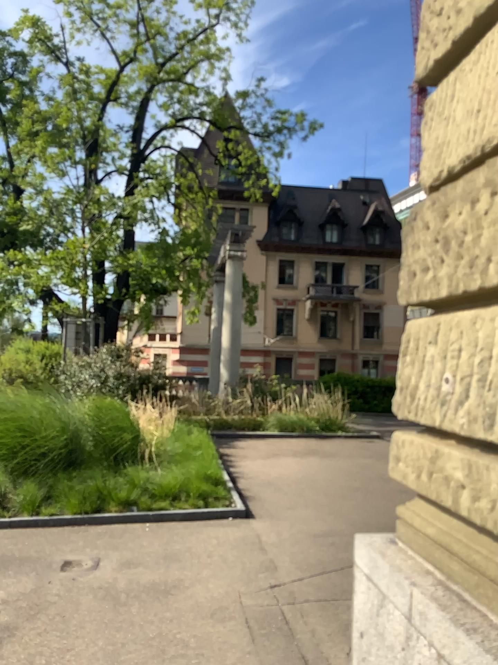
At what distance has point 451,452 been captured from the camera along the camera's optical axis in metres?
1.98

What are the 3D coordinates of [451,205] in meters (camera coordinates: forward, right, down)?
(2.04, 0.75, -0.44)

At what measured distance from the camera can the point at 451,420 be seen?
2.00 meters

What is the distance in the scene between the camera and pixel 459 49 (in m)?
2.13

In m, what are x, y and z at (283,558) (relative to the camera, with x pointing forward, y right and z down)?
(4.11, 0.26, 1.74)

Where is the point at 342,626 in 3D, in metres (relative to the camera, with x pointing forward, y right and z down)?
(3.10, 0.53, 1.69)

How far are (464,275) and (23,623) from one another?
3034 mm

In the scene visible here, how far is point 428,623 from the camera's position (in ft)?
6.03

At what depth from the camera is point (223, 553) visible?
428cm

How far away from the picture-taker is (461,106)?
6.90ft

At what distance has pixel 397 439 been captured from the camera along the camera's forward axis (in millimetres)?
2311

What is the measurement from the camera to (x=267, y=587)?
12.0 ft

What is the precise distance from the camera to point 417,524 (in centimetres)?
221

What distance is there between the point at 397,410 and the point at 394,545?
567mm

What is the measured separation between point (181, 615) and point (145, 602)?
293mm
